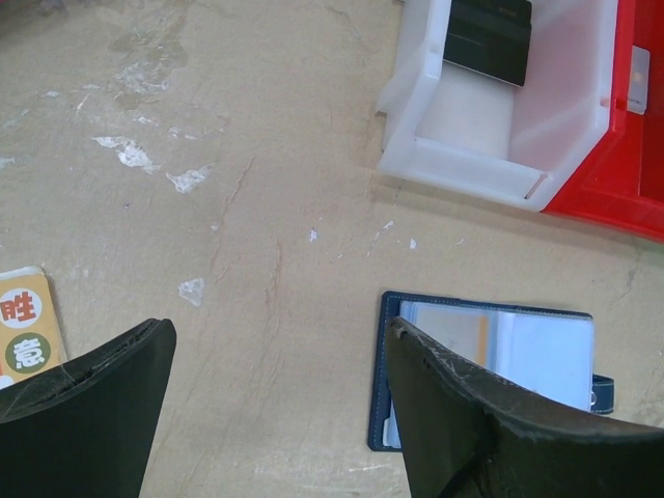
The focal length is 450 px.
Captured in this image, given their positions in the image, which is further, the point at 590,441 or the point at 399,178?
the point at 399,178

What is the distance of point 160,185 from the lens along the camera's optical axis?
0.271m

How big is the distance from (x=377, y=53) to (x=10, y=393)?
1.024 ft

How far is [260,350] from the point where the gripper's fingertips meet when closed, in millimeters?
138

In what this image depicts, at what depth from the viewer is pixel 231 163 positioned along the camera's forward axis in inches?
11.23

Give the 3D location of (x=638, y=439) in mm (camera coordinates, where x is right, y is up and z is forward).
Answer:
(28, -18, 43)

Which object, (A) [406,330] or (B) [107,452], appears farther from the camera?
(A) [406,330]

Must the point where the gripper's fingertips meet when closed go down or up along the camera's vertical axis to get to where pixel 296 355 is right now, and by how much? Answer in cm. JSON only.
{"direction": "down", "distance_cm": 4.1}

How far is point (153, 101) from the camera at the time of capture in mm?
275

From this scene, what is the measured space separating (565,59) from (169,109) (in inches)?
10.35

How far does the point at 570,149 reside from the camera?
0.284 m

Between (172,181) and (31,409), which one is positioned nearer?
(31,409)

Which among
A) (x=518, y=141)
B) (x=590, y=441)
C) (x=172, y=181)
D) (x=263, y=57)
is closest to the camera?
(x=590, y=441)

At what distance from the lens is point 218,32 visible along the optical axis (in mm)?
292

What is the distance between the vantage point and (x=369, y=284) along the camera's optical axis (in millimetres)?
303

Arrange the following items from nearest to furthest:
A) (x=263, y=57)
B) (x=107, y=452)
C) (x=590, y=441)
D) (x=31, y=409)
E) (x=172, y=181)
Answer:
(x=590, y=441) < (x=31, y=409) < (x=107, y=452) < (x=172, y=181) < (x=263, y=57)

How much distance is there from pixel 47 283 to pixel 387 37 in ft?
0.919

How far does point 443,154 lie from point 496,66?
4.34 inches

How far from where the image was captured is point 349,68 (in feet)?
1.038

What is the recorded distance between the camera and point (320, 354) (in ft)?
0.944

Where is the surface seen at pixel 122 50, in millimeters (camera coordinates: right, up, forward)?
(-133, 126, 273)

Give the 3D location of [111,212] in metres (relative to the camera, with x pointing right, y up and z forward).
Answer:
(-0.134, 0.022, 0.261)

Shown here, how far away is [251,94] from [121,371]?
23.4cm

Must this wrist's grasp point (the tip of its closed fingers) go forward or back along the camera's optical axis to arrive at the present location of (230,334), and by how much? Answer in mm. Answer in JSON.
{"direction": "forward", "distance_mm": 126}

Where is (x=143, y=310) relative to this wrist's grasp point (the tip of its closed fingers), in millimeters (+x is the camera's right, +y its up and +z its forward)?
(-95, -11, 113)

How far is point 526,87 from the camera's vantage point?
340 millimetres

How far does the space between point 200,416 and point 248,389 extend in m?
0.032
